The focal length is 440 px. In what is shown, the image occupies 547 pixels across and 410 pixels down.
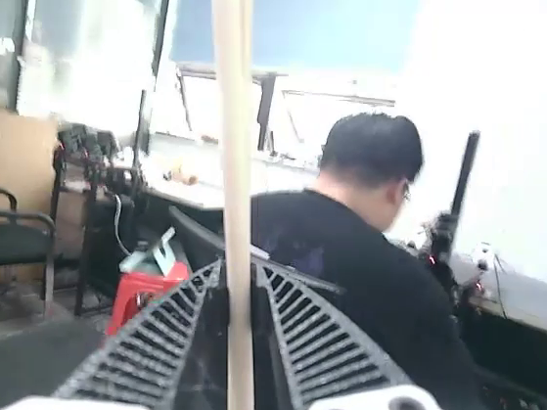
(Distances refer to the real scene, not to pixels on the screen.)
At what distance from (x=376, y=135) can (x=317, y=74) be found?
1.555m

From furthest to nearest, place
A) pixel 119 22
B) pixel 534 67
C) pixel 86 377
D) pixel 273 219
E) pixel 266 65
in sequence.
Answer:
pixel 119 22 → pixel 266 65 → pixel 534 67 → pixel 273 219 → pixel 86 377

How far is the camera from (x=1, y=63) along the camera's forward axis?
2.618 metres

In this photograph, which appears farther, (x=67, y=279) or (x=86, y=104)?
(x=86, y=104)

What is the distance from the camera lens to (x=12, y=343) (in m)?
0.612

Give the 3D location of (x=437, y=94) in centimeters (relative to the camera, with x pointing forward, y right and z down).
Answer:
(204.2, 75.2, -50.7)

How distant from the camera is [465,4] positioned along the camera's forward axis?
196.8 centimetres

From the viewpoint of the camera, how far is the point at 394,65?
80.32 inches

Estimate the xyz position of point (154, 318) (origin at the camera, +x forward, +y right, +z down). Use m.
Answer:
(0.103, -0.028, 0.026)

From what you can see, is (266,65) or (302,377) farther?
(266,65)

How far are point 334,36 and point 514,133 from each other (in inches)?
36.05

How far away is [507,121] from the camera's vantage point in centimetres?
193.7

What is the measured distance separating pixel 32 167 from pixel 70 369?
201.7 centimetres

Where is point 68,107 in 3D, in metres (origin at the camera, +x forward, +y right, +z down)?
(2.816, -1.311, -0.624)

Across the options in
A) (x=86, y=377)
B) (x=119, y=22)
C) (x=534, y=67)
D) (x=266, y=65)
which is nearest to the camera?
(x=86, y=377)

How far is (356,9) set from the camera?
206.8 centimetres

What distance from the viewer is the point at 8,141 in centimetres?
221.9

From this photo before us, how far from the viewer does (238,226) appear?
0.121 m

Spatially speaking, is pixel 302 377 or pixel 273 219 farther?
pixel 273 219

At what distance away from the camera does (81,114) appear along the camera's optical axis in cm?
285.0

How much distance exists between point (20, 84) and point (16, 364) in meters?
2.618

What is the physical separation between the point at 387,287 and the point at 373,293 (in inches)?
0.81

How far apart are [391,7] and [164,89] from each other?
54.81 inches
